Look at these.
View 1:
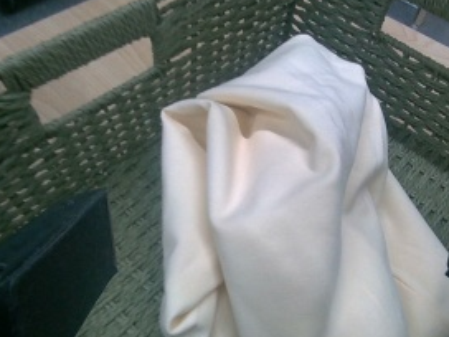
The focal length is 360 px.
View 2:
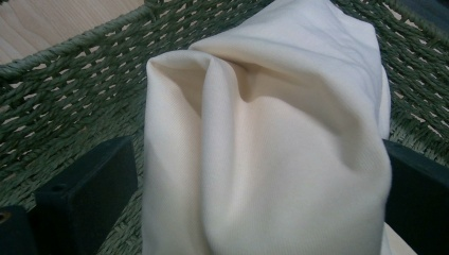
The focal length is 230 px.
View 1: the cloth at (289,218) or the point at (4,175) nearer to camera The cloth at (289,218)
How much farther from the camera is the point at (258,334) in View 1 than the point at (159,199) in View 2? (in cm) 5.5 cm
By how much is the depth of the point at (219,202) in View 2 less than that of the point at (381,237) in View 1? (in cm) 12.3 cm
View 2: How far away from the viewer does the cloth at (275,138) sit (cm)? 8.9 cm
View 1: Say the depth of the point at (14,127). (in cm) 19.3 cm
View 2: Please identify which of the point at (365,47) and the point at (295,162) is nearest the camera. The point at (295,162)
